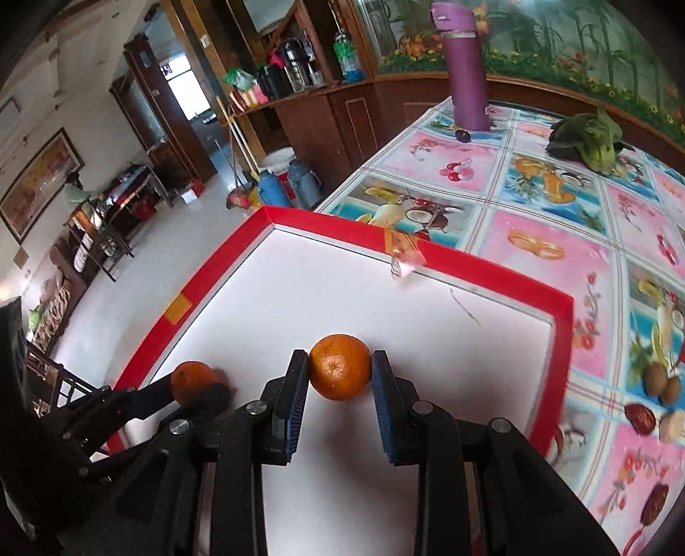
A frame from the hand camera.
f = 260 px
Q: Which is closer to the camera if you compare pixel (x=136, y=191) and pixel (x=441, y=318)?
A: pixel (x=441, y=318)
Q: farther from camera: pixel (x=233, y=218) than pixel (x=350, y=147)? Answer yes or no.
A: yes
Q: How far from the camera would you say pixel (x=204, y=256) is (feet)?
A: 5.8 ft
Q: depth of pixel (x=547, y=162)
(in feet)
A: 0.8 ft
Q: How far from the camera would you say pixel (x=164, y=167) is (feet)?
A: 10.3 ft
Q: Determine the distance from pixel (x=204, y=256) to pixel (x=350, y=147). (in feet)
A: 4.2 ft
